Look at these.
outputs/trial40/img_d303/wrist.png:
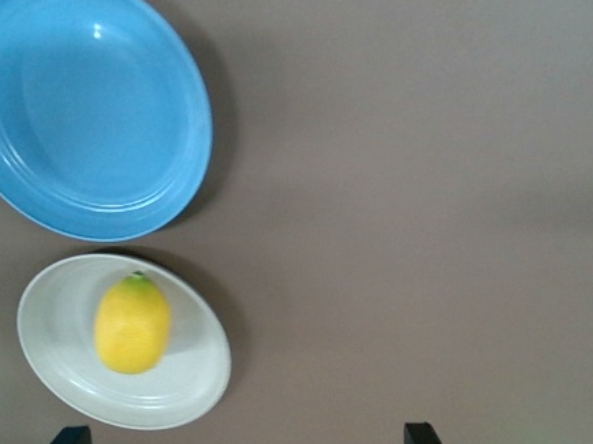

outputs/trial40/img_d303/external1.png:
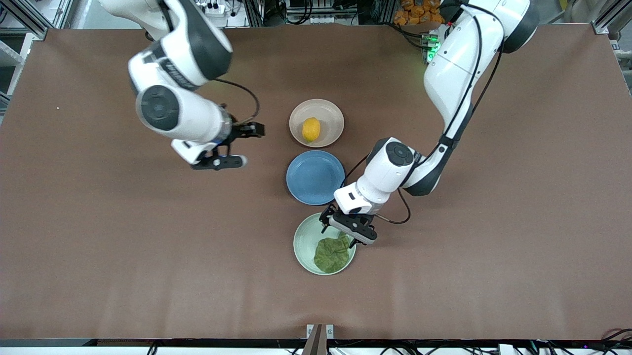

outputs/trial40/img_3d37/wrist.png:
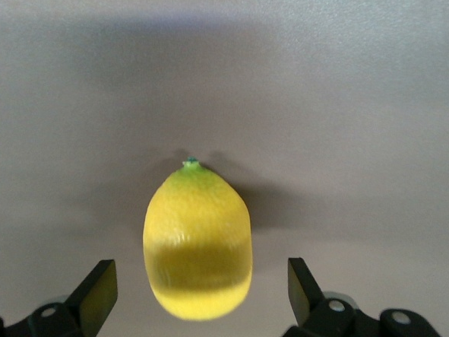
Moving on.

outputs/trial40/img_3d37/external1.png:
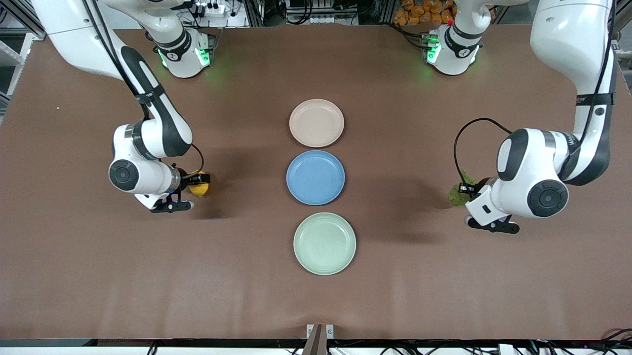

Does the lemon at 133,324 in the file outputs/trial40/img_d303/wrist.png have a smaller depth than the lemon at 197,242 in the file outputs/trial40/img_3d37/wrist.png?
No
